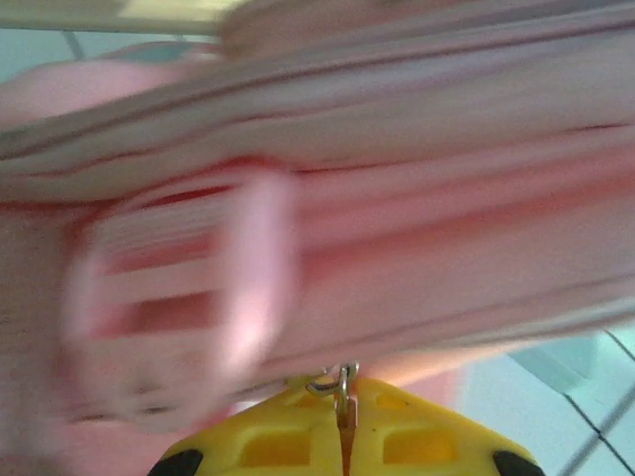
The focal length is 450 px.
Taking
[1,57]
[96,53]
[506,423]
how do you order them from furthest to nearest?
[96,53] → [1,57] → [506,423]

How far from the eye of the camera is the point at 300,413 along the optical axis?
7.5 centimetres

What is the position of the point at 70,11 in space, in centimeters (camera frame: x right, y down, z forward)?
(-22.9, -21.0, 41.8)

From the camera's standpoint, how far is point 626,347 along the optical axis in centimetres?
36.9

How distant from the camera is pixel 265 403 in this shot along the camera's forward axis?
8.0 centimetres

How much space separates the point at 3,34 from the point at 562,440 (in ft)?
1.71

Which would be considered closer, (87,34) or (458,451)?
(458,451)

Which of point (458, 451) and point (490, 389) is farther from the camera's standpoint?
point (490, 389)

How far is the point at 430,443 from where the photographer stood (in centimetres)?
7.0

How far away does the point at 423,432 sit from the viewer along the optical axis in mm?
70

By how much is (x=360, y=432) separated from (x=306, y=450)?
0.036ft

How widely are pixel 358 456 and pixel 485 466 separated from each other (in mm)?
17

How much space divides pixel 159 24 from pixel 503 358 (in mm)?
450

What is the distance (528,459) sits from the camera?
0.06 meters

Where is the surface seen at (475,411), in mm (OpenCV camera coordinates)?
(102, 111, 280)

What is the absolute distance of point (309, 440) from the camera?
6.9 cm

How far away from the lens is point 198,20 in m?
0.49
